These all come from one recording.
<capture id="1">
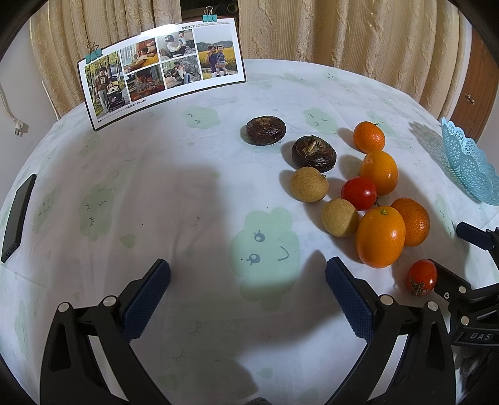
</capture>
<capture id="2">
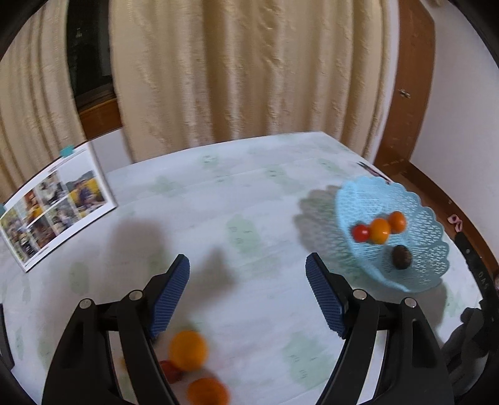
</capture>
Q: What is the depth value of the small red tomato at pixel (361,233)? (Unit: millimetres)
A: 240
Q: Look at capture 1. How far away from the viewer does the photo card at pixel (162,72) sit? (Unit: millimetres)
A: 241
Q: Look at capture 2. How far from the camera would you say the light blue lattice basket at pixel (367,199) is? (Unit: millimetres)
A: 287
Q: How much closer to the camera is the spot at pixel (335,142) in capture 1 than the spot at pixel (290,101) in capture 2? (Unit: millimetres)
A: 519
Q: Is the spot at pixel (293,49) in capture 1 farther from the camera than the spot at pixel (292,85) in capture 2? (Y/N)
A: N
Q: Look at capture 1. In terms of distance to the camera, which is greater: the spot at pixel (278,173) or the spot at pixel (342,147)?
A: spot at pixel (342,147)
